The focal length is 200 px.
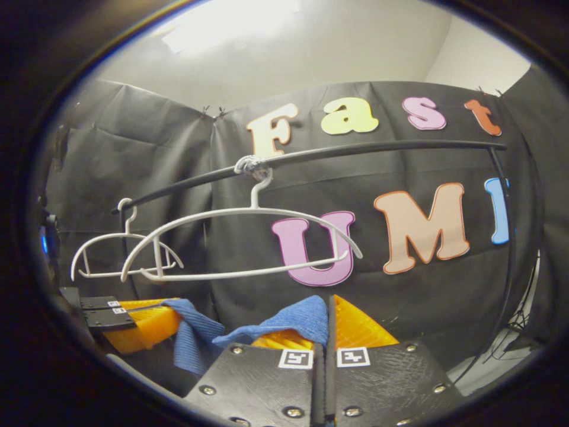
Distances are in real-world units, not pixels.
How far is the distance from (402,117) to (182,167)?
3.201 ft

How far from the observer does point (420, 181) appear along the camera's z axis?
522 millimetres

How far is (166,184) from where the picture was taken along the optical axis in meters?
0.63

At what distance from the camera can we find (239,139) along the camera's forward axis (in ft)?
2.75

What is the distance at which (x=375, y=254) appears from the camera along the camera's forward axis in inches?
21.89

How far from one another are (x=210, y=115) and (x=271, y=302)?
47.09 inches

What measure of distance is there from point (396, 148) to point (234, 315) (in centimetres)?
85.5

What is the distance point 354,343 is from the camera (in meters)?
0.07

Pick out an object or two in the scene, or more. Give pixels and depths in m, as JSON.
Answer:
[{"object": "jacket", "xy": [293, 320], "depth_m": 0.097}]

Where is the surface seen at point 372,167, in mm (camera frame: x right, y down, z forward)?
(306, -190, 596)

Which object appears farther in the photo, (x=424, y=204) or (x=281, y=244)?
(x=281, y=244)

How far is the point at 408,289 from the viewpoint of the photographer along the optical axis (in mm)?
492

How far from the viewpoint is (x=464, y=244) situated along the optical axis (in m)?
0.43

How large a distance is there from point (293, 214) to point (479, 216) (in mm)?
705

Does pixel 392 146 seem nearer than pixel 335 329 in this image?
No

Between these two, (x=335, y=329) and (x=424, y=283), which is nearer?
(x=335, y=329)

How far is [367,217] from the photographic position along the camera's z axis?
0.58 metres

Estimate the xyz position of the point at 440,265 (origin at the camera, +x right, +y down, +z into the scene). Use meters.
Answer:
(0.529, 0.211, 0.459)
